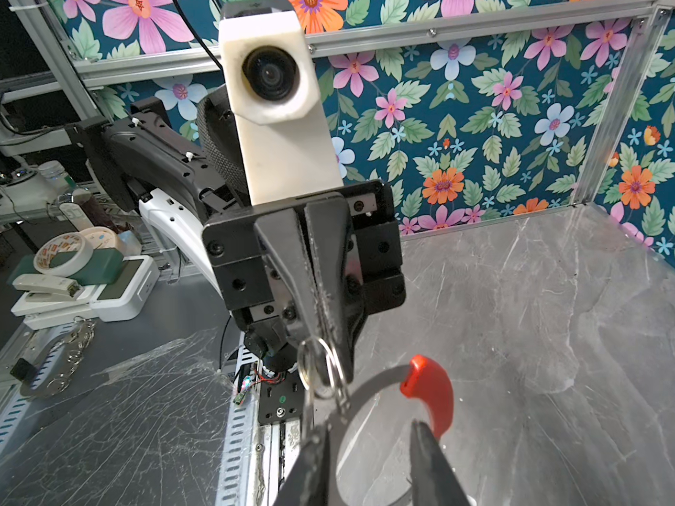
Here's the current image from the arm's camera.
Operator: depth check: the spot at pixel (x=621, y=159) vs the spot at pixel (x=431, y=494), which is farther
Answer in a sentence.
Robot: The spot at pixel (x=621, y=159) lies farther out.
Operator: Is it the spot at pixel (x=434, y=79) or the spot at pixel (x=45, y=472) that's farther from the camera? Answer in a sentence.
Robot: The spot at pixel (x=434, y=79) is farther.
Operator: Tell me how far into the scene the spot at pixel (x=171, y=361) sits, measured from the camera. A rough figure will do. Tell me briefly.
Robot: Estimated at 60 cm.
